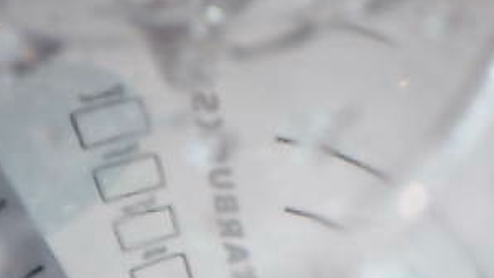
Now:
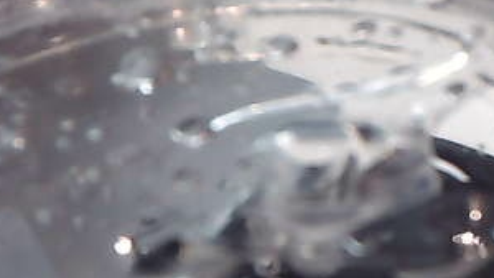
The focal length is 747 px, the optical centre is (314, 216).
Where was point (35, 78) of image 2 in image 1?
out of view
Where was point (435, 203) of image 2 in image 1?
out of view
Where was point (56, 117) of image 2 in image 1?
out of view
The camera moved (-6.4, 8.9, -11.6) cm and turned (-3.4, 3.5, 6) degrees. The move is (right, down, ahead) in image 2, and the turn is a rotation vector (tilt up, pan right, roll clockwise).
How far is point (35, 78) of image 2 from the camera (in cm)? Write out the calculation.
Match in image 1: out of view, so can't triangulate
Depth by eye ~ 26.9 cm
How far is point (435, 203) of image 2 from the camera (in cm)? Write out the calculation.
Match in image 1: out of view, so can't triangulate
Depth by eye ~ 22.5 cm
